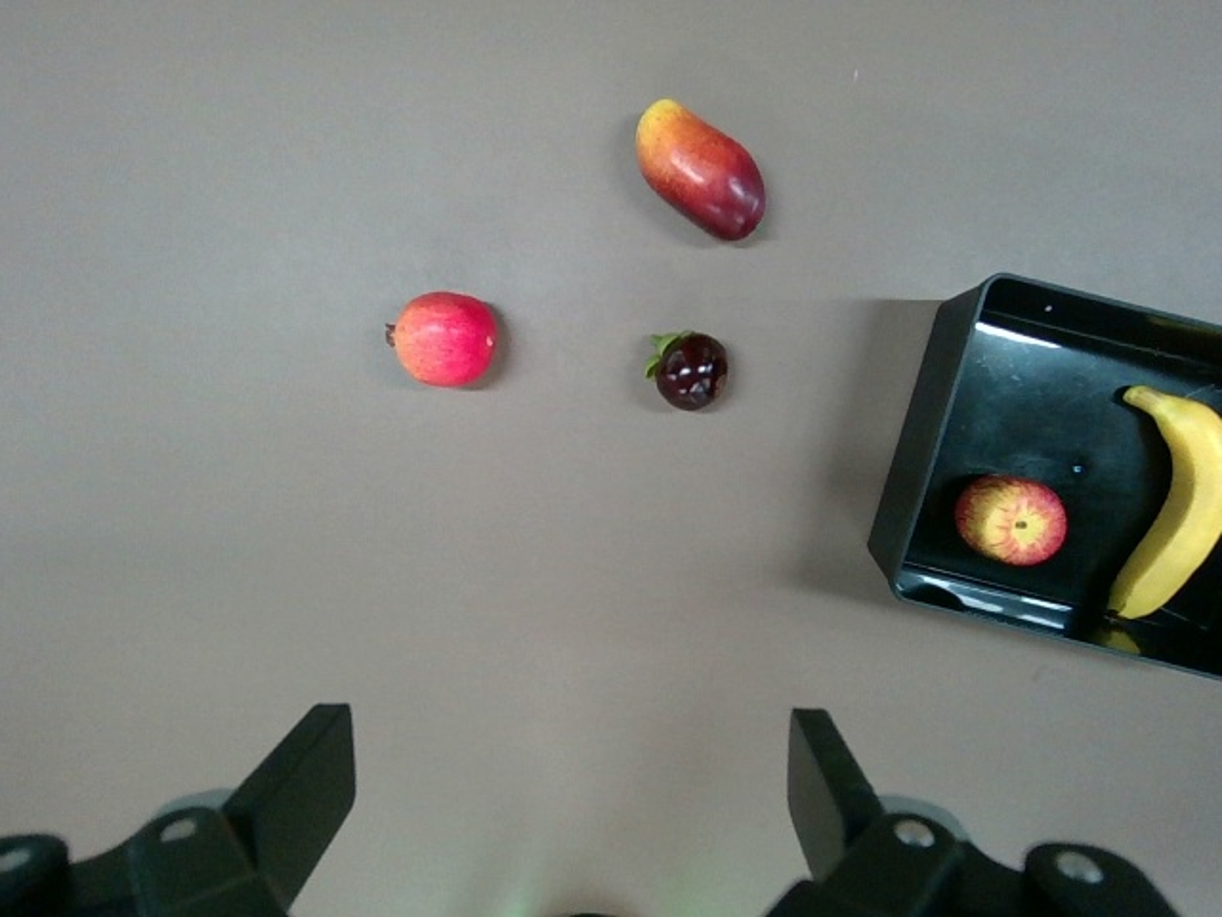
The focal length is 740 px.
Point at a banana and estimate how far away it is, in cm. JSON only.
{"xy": [1177, 507], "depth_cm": 59.4}
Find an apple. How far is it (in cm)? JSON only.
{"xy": [1011, 520], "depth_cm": 56.1}
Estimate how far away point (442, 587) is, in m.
0.66
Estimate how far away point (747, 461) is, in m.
0.63
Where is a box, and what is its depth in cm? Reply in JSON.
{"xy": [919, 480], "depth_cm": 53.7}
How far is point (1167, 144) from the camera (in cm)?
57.7
